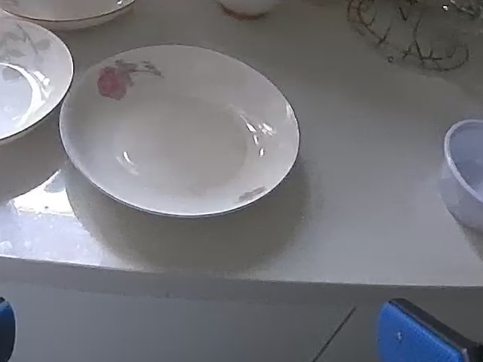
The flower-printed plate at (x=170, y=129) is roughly 0.200 m across.
